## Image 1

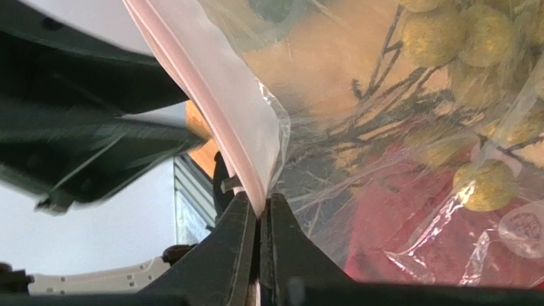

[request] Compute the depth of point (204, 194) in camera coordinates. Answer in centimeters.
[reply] That's 90.3 cm.
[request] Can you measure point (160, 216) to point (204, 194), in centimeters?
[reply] My estimate is 21.3 cm.
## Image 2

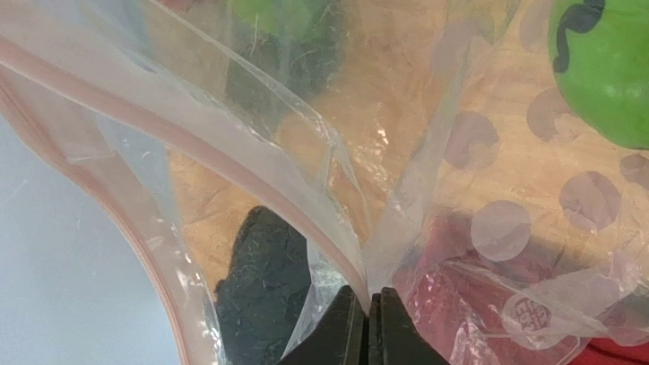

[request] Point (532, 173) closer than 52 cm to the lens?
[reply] yes
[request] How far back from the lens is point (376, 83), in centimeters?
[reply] Estimated at 43.3 cm.
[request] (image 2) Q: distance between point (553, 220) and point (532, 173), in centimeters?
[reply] Somewhere around 2.9 cm.
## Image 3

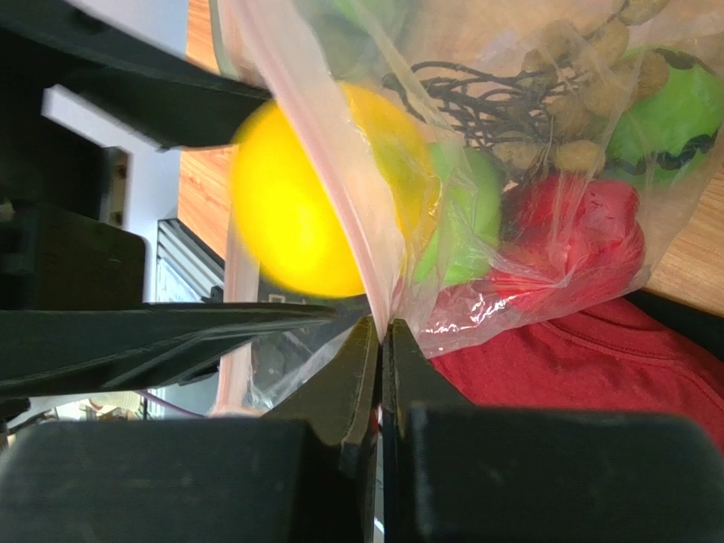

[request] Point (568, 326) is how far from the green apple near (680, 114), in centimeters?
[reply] About 15.6 cm, straight-line.
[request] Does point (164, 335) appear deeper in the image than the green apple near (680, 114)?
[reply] no
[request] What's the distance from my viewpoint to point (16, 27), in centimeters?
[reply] About 13.6 cm.
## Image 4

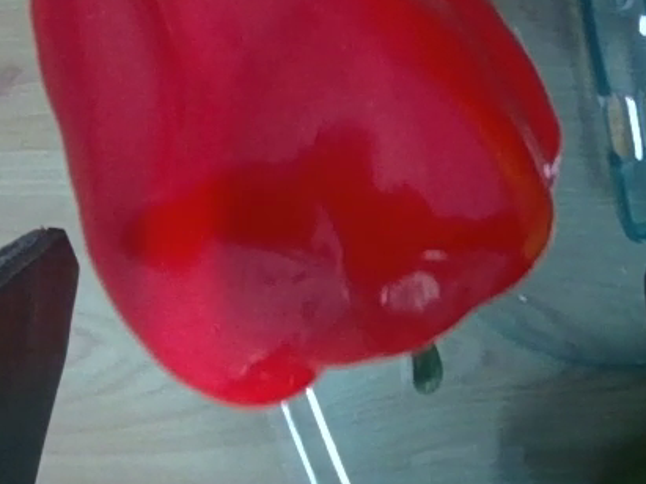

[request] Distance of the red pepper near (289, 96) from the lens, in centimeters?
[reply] The depth is 12.9 cm.
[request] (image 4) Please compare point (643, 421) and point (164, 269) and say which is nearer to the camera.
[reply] Point (164, 269) sits closer.
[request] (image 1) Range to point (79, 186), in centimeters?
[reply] I'd estimate 24.3 cm.
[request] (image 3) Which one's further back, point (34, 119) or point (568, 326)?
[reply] I'd go with point (568, 326).
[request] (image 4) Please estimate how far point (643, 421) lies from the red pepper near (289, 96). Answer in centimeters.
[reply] Straight line: 15.2 cm.
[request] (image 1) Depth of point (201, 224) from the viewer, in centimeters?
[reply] 95.2 cm.
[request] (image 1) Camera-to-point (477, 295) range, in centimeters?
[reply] Its depth is about 3.4 cm.
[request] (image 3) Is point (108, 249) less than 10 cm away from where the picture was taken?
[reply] no
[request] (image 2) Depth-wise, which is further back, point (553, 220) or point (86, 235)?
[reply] Point (86, 235) is further.
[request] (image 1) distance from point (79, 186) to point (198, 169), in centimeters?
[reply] Close to 67.0 cm.
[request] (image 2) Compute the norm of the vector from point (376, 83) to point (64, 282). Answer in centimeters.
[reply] Roughly 63.0 cm in a straight line.
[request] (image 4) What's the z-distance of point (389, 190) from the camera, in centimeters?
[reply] 12.8 cm, roughly.
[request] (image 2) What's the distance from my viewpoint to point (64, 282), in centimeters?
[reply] Approximately 85.3 cm.
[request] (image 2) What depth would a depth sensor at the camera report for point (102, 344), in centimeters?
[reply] 91.5 cm or so.
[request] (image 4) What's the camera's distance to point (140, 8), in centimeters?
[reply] Its depth is about 13.5 cm.
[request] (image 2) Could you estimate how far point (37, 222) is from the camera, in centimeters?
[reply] Maybe 81.0 cm.
